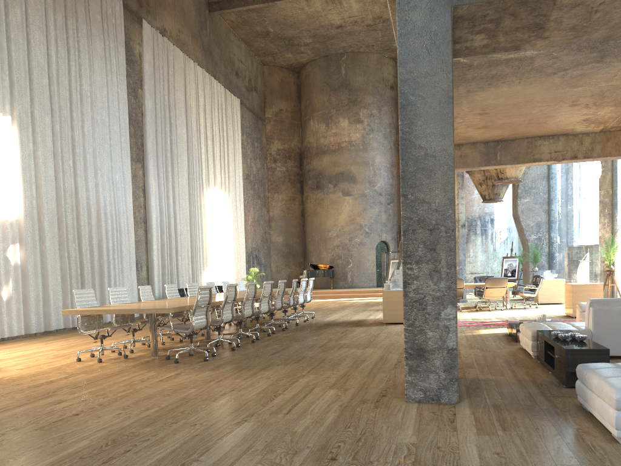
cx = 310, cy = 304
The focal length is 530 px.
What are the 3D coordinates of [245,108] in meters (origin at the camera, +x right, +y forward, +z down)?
(-2.93, 23.98, -8.82)

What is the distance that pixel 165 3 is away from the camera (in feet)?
56.2

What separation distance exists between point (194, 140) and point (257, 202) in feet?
22.8

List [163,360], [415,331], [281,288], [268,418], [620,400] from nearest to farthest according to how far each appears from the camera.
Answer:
[620,400]
[268,418]
[415,331]
[163,360]
[281,288]

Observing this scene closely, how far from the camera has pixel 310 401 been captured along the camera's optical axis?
187 inches

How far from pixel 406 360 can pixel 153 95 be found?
1431cm

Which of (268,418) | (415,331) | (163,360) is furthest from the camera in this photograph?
(163,360)

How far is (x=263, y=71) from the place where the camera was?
2657cm

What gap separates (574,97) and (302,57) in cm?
1968

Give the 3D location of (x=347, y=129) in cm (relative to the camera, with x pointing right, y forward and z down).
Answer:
(176, 2556, -842)

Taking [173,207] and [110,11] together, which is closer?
[110,11]

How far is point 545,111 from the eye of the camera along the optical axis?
939cm

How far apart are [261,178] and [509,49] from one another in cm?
2155

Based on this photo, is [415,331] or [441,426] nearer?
[441,426]

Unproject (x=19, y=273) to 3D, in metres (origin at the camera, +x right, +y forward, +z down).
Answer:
(-5.86, 10.72, -0.63)

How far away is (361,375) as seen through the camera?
5.86m

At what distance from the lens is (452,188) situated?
174 inches

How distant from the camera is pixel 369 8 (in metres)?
21.2

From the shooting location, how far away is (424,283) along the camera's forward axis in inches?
178

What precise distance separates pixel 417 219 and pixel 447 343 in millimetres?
1074

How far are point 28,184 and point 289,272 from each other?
17.2 meters

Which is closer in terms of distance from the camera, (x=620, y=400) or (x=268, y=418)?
(x=620, y=400)

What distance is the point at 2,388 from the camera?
585cm
